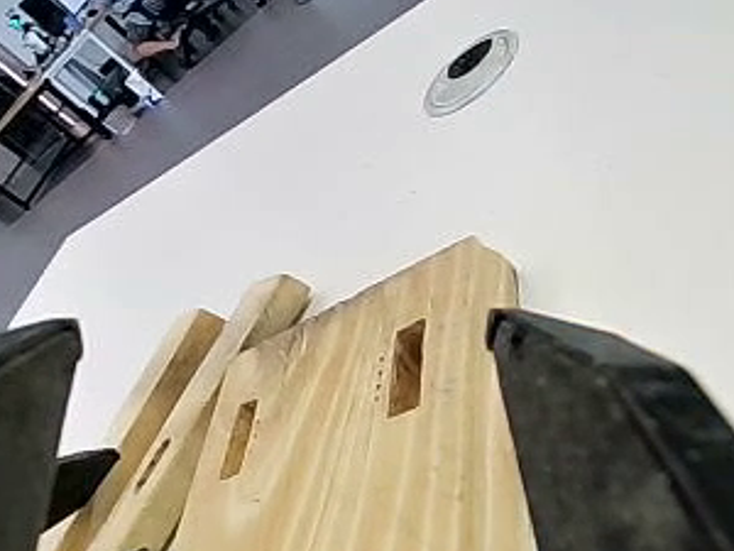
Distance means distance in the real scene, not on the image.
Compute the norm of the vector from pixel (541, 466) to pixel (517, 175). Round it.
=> 0.25 meters.
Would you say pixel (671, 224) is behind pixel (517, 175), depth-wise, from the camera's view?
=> No.
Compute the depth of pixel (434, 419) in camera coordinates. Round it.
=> 0.22 meters.
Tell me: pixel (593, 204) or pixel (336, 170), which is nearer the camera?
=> Pixel (593, 204).
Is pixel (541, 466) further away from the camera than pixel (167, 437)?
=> No.
